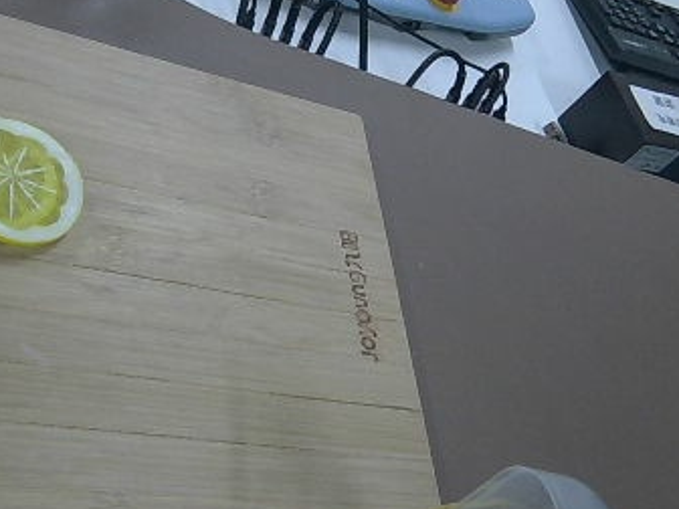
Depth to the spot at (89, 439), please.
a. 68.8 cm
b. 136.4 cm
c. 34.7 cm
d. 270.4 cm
c.
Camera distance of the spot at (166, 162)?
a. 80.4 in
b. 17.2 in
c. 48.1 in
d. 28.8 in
b.
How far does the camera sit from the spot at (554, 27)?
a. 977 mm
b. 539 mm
a.
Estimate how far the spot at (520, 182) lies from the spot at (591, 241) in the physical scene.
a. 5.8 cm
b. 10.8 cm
a.
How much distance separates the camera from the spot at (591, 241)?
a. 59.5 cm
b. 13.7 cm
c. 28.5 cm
a.
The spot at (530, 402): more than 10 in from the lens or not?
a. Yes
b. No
a.
